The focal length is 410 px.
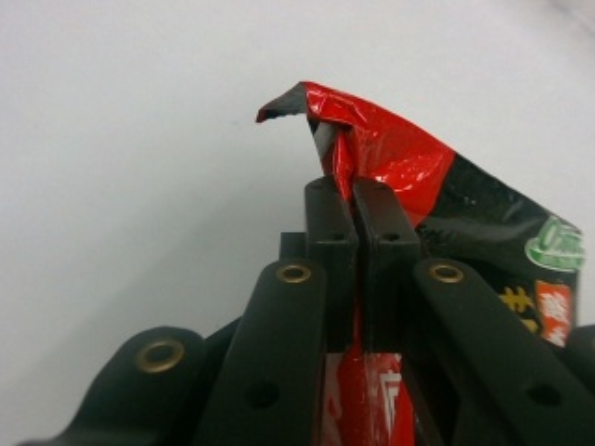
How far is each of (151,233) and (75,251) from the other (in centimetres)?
2.9

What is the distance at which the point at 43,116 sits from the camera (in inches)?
7.19

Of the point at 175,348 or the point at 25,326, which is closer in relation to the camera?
the point at 175,348

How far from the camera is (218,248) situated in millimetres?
173

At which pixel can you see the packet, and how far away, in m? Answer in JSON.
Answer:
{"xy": [389, 158], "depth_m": 0.127}

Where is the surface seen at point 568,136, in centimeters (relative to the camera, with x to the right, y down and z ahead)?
(15.5, -4.9, 22.1)

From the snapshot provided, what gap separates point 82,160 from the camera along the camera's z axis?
0.18 m

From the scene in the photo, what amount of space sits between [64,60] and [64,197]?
7.1 cm

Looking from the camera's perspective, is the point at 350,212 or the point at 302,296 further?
the point at 350,212

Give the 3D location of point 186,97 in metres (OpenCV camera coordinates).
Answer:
(-0.053, -0.060, 0.196)

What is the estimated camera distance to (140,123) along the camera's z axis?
0.616 ft

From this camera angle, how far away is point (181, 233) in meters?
0.17

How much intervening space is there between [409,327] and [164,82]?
0.17 m

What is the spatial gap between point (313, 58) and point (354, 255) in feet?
0.53

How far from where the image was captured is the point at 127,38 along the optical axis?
0.666 feet

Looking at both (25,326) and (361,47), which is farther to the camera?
(361,47)

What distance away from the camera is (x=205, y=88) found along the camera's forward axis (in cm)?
19.9

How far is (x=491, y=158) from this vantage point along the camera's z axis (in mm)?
209
